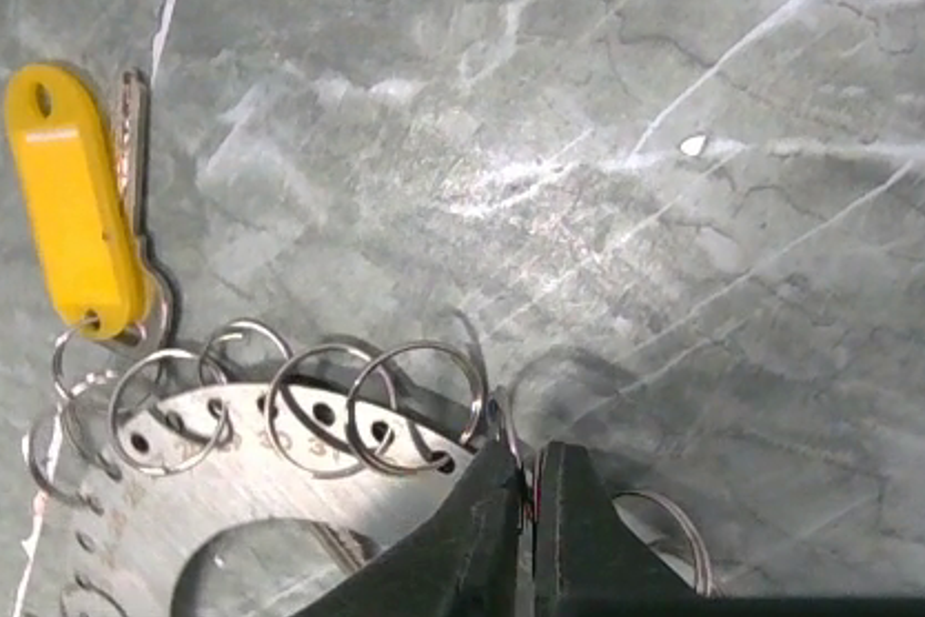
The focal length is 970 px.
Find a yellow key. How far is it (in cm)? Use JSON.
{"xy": [52, 118], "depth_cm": 16.4}
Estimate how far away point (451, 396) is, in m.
0.160
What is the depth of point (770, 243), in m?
0.132
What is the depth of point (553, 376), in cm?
15.1
